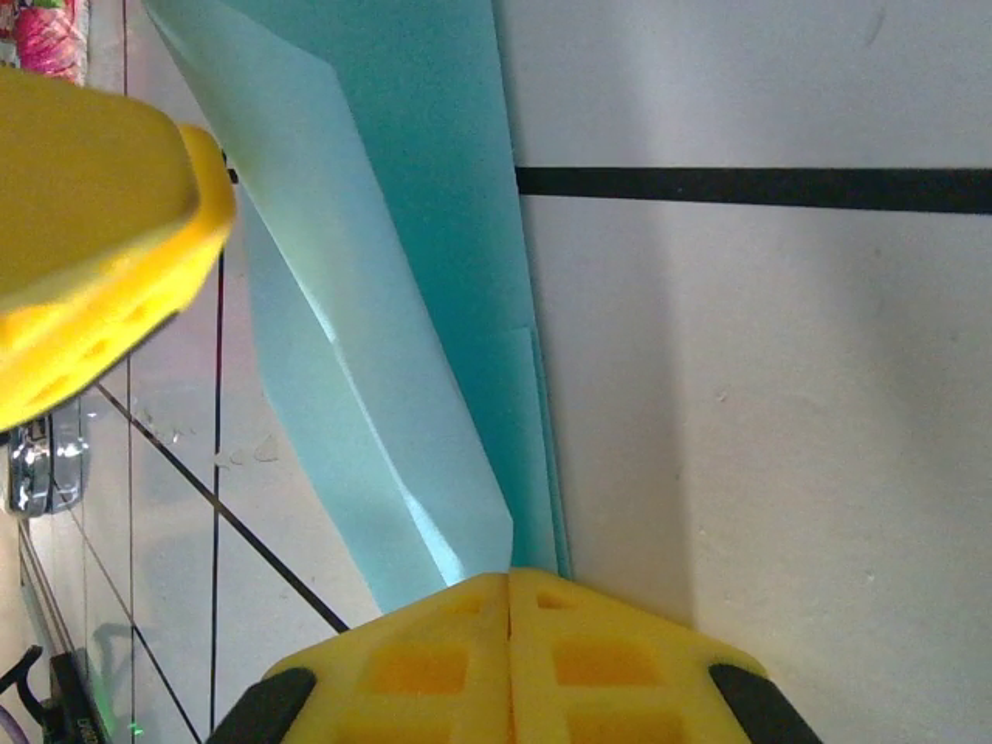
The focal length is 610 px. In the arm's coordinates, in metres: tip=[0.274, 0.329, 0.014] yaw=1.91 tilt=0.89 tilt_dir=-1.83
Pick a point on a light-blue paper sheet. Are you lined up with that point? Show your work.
Light-blue paper sheet: at (357, 112)
Spot straight below the gripper: (532, 595)
Offset right in the picture ≈ -0.025 m
Offset up in the picture ≈ 0.080 m
Picture right, in the arm's axes = (cos(yaw), sin(yaw)) = (cos(1.91), sin(1.91)) = (-0.333, 0.943)
Picture up, in the arm's axes = (-sin(yaw), cos(yaw)) = (-0.943, -0.333)
Move = offset right × picture right + offset up × picture up = -0.025 × (-0.333, 0.943) + 0.080 × (-0.943, -0.333) = (-0.067, -0.050) m
New position = tip + move = (0.274, 0.329) + (-0.067, -0.050) = (0.207, 0.279) m
Distance to move = √((-0.067)² + (-0.050)²) = 0.084 m
Lined up (within 0.02 m)? 0.084 ≥ 0.02, so no
